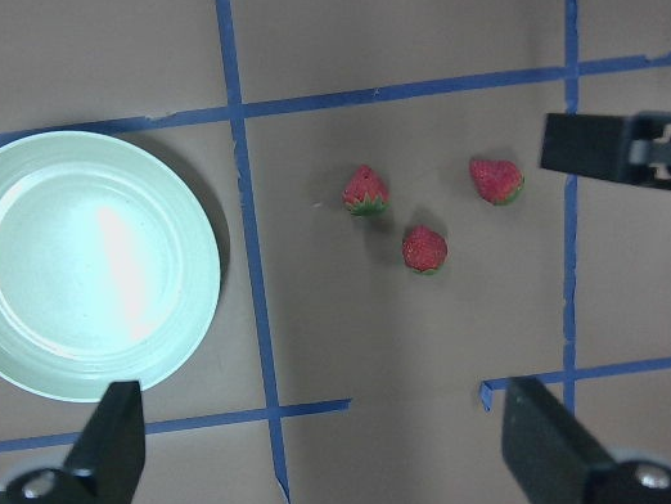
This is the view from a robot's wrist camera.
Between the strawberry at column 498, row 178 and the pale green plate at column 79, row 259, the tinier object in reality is the strawberry.
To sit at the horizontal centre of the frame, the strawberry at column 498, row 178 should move left.
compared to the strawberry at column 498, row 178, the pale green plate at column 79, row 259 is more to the left in this shot.
